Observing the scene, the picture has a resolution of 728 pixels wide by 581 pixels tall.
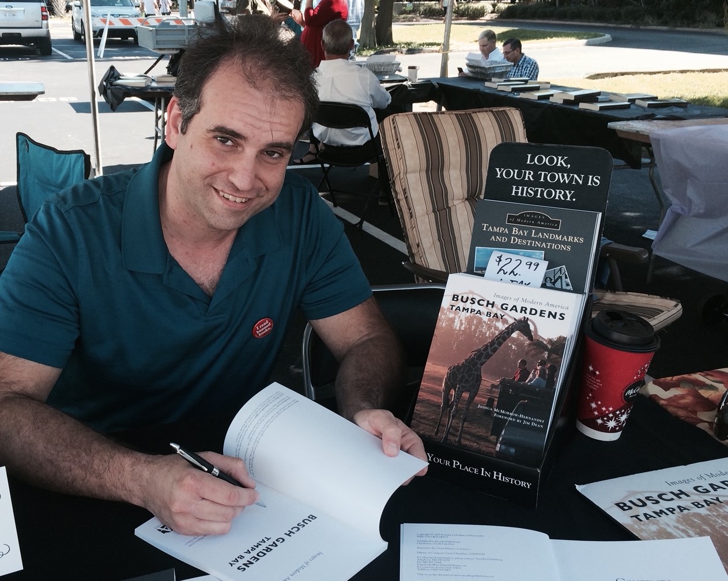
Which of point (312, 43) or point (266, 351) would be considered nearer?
point (266, 351)

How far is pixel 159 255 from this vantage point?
4.72 feet

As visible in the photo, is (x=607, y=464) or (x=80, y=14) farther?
(x=80, y=14)

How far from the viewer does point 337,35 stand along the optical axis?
17.8ft

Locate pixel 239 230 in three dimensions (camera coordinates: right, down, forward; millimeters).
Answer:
(-281, -135, 1581)

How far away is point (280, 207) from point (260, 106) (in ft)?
1.14

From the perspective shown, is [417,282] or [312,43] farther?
[312,43]

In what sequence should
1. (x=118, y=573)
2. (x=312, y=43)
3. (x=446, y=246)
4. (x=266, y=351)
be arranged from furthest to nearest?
(x=312, y=43) → (x=446, y=246) → (x=266, y=351) → (x=118, y=573)

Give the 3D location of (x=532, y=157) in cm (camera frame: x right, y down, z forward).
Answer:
(30, -24, 125)

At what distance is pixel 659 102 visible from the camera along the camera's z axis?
504 centimetres

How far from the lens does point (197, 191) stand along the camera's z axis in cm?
145

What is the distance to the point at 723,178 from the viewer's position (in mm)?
3484

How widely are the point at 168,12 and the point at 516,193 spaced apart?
1798cm

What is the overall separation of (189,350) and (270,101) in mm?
552

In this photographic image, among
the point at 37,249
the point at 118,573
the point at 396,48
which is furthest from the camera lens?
the point at 396,48

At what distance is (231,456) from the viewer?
3.60ft

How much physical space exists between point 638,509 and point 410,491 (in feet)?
1.16

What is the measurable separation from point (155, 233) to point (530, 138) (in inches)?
171

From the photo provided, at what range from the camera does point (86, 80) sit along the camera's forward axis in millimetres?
11125

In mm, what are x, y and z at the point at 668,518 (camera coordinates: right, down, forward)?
(459, 343, 1054)

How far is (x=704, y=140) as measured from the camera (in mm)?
3533

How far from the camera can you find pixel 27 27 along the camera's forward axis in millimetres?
14094

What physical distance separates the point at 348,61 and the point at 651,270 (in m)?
2.77
